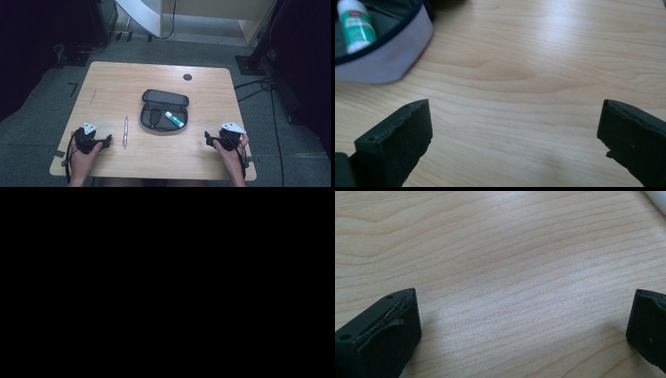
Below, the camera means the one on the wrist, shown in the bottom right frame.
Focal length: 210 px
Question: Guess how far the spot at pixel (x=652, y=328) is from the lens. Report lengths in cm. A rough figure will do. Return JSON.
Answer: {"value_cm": 7}

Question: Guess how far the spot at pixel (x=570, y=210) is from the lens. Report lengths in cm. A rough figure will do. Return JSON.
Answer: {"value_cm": 13}

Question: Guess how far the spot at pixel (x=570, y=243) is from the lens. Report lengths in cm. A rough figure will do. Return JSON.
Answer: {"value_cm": 12}

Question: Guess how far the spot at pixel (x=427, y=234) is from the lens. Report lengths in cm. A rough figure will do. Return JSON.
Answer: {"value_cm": 12}

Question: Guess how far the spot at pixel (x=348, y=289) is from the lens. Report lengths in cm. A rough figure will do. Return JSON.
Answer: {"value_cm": 11}

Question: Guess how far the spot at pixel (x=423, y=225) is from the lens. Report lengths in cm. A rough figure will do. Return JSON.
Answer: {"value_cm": 12}

